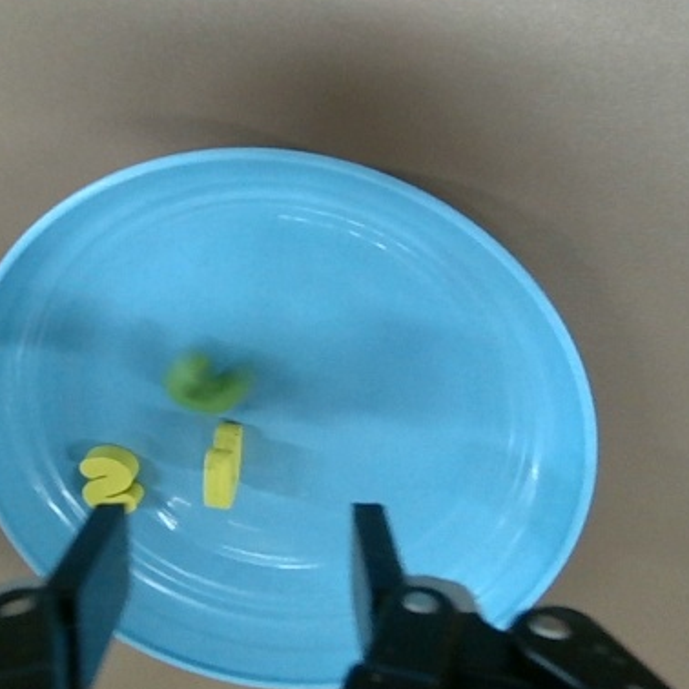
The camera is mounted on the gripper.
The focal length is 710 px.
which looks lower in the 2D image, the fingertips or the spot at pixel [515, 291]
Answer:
The fingertips.
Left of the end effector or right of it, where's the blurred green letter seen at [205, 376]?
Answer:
Left.
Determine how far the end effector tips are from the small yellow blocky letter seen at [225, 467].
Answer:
About 6.4cm.
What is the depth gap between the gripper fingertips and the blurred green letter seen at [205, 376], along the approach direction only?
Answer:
About 7.1cm.
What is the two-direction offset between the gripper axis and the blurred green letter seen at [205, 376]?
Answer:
Left 1.5cm, up 2.2cm.
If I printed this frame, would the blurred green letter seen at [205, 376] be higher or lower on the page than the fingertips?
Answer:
Higher.
